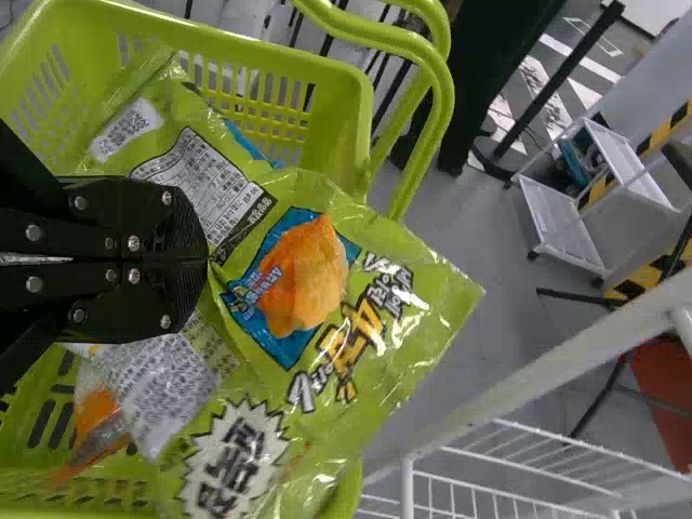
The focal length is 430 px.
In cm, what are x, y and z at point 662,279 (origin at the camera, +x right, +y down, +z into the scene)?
(97.1, 7.0, 131.6)

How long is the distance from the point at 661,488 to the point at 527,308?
1.38 meters

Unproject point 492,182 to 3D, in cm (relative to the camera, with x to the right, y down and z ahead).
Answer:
(75.7, -40.1, 227.6)

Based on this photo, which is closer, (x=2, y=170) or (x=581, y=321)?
(x=2, y=170)

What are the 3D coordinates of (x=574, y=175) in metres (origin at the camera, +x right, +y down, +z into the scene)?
(1.266, -0.462, 2.397)

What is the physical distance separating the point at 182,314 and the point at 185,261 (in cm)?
1.9

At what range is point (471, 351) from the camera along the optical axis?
1.46 m

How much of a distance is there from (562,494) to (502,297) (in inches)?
27.74

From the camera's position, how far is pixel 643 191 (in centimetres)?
168.1

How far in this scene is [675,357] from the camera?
1739mm

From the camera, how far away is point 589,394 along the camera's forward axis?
61.41 inches

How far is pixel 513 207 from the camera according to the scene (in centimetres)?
219.3

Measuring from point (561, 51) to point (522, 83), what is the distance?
4.266 ft

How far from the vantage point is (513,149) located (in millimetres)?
2496

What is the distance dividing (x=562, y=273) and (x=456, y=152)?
75.5cm

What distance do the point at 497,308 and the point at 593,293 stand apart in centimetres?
65.2

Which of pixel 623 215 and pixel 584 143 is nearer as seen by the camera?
pixel 623 215

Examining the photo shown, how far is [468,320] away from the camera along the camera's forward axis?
1552 millimetres

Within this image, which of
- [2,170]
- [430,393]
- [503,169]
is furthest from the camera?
[503,169]

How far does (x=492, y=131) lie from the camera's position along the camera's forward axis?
2.52 meters

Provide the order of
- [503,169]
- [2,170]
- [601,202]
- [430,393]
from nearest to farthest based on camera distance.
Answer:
[2,170] → [430,393] → [601,202] → [503,169]

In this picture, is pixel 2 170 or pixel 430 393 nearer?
pixel 2 170

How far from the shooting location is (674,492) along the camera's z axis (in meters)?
0.40
